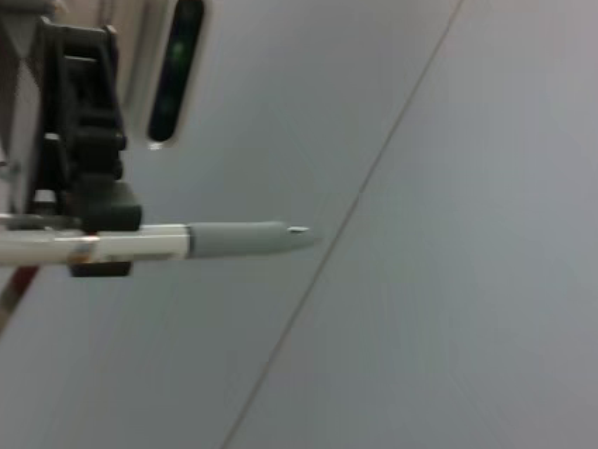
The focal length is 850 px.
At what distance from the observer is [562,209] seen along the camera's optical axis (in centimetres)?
58.1

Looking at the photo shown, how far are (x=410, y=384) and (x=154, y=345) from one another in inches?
11.03

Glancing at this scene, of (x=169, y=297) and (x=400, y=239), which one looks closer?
(x=400, y=239)

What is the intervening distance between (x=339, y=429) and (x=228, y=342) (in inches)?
5.86

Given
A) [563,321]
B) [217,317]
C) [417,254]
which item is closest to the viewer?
[563,321]

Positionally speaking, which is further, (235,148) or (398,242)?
(235,148)

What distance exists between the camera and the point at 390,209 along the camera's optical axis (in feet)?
2.20

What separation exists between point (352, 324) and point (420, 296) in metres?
0.06

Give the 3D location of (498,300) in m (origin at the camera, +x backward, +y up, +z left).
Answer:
(-0.578, -0.051, -0.135)

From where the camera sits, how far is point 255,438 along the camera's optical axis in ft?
2.12

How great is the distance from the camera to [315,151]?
0.75 m

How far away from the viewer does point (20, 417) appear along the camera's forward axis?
0.85 metres

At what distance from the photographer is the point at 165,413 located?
2.369ft

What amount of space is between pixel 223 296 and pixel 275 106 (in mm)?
194

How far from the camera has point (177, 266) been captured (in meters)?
0.81

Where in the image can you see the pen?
(214, 239)

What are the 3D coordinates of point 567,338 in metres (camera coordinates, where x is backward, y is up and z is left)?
(-0.537, -0.071, -0.168)

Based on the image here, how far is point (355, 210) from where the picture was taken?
27.34 inches
